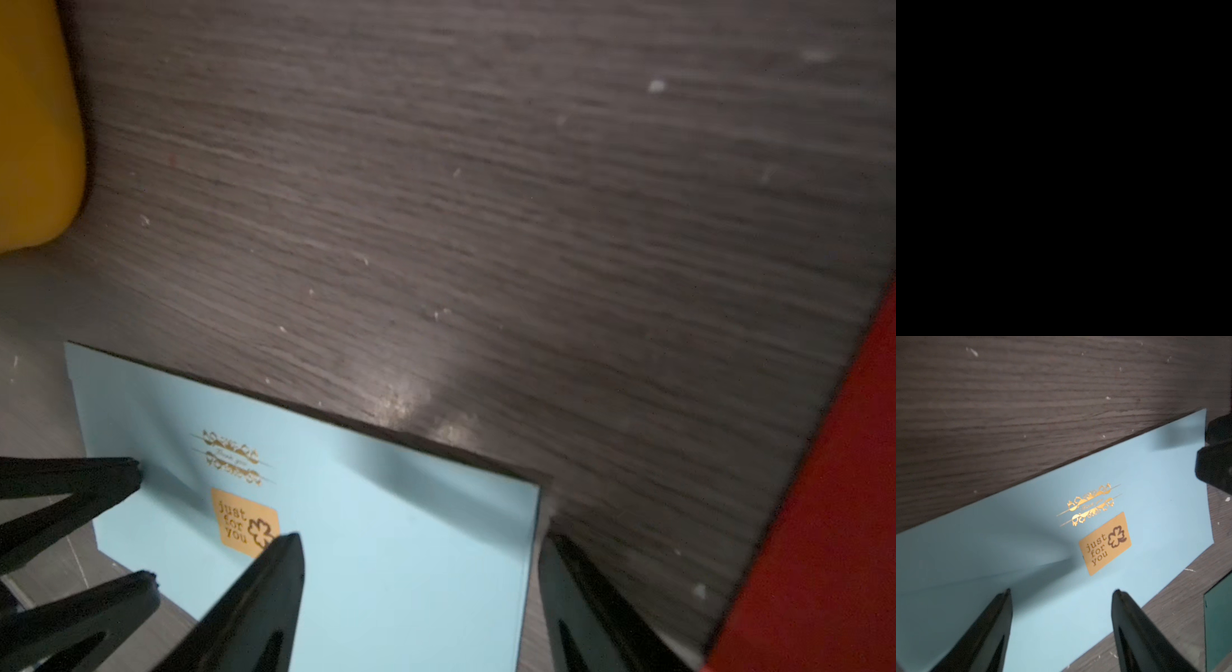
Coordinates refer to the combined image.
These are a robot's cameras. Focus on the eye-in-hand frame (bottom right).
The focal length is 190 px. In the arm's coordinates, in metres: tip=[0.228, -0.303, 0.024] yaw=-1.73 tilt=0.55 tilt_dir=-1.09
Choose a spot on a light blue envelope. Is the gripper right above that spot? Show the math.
Light blue envelope: at (988, 568)
Where the gripper would land: (1048, 592)
Offset right in the picture: about -0.032 m
Offset up in the picture: about 0.020 m
Picture right, in the arm's axes = (cos(yaw), sin(yaw)) = (cos(-1.73), sin(-1.73)) = (-0.159, -0.987)
Picture up, in the arm's axes = (-sin(yaw), cos(yaw)) = (0.987, -0.159)
Move = offset right * picture right + offset up * picture up = -0.032 * (-0.159, -0.987) + 0.020 * (0.987, -0.159) = (0.025, 0.028) m
Target = tip + move = (0.228, -0.303) + (0.025, 0.028) = (0.253, -0.275) m
Distance to move = sqrt(0.025^2 + 0.028^2) = 0.038 m
Lined up (within 0.02 m)? 0.038 >= 0.02, so no
